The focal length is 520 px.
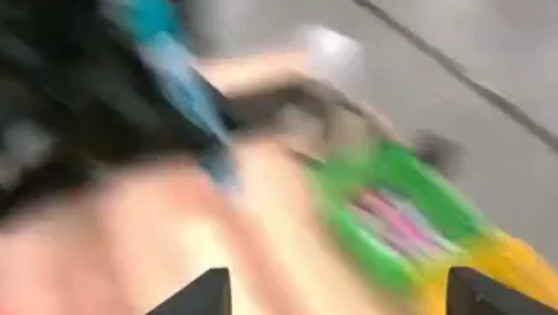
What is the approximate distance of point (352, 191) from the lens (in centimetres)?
57.8

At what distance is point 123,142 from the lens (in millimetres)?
262

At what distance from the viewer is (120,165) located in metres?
0.276

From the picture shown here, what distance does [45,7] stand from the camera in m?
0.253

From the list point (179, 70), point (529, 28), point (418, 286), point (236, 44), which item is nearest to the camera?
point (179, 70)

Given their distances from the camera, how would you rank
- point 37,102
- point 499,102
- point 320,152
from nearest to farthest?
point 37,102, point 320,152, point 499,102

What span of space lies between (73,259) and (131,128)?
31.7 centimetres

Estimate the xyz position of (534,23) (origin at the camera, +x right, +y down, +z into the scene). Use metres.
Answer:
(1.395, -0.727, 2.875)

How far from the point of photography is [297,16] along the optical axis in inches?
111.89

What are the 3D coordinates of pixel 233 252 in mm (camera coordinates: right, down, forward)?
(-47, 98, 531)

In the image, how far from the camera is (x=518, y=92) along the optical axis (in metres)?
2.350

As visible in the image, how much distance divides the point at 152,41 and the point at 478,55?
257.7cm

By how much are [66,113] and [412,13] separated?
289.1 cm

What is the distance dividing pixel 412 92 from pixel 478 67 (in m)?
0.431

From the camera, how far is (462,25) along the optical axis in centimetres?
282.9

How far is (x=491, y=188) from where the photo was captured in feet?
6.122

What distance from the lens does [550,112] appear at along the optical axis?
88.05 inches

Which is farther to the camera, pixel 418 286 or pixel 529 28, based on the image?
pixel 529 28

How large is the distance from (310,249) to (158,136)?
1.037 ft

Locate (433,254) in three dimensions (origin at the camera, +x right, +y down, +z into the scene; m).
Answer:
(0.154, 0.097, 0.514)

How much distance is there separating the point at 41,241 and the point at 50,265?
0.036 meters

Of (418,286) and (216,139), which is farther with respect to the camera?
(418,286)

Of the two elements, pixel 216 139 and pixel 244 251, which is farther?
pixel 244 251
